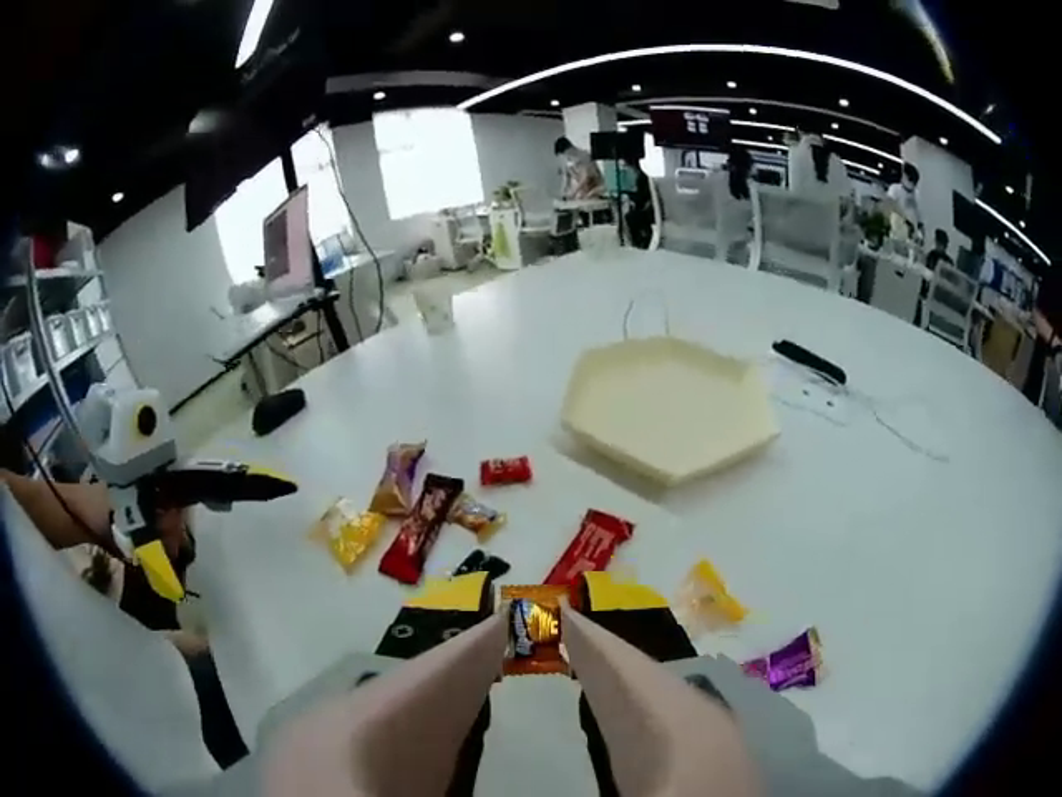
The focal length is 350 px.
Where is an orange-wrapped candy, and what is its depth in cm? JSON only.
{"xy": [531, 628], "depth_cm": 10.4}
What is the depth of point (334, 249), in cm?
360.1
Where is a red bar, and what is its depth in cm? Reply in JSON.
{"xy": [583, 545], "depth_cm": 21.5}
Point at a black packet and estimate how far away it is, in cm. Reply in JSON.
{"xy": [485, 563], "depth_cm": 21.6}
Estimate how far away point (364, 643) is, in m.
0.176
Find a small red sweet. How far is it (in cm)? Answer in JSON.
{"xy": [505, 470], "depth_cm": 27.8}
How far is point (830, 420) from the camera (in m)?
0.281
